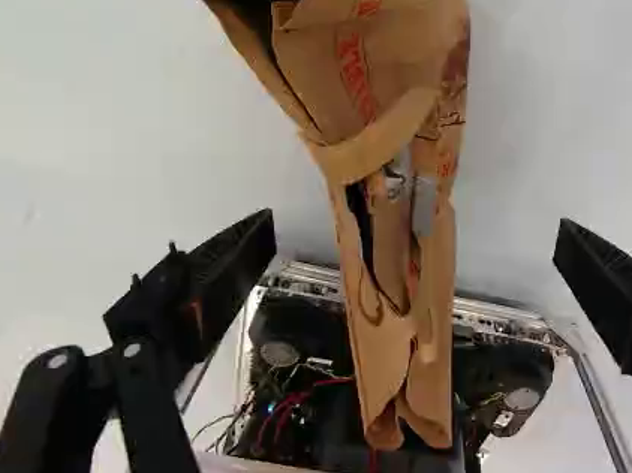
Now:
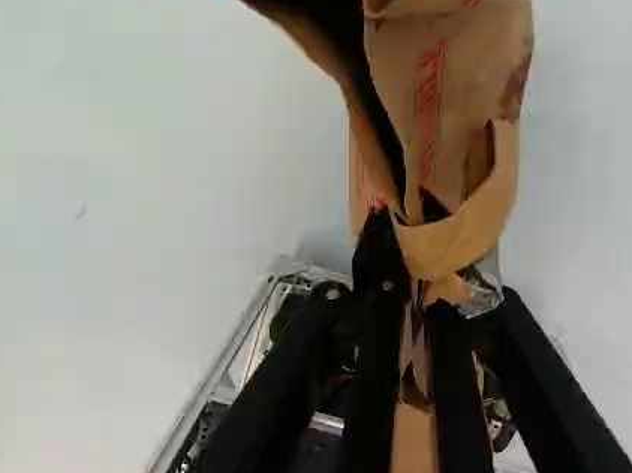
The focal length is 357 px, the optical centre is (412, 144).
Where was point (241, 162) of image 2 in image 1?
[190, 149]
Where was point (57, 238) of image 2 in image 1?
[15, 240]
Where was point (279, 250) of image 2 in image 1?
hidden
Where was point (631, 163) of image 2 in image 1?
out of view
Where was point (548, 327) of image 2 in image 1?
[563, 302]
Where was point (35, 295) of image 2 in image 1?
[13, 295]
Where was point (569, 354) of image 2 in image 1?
[586, 326]
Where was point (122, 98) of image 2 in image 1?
[31, 82]
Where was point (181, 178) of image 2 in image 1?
[126, 171]
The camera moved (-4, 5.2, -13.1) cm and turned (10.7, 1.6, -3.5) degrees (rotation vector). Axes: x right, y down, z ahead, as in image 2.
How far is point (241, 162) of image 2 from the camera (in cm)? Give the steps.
Same point in image 1: (190, 149)
Lens distortion: small
Without the rotation = (190, 149) rotated by (-10.7, -1.6, 3.5) degrees = (170, 203)
Disparity in x = 170 - 241 = -71 px
Pixels from centre = 170 - 412 = -242 px
Depth = (focal length * move right - pixels from centre * move ahead) / disparity = (357 * (-4) - (-242) * (-13.1)) / (-71) = (-1428 - 3170.2) / (-71) = -4598.2 / (-71) = 64.8 cm
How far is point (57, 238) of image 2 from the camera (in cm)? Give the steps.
Same point in image 1: (15, 240)
Lens distortion: too large to triangulate
Estimated depth ~ 69.1 cm
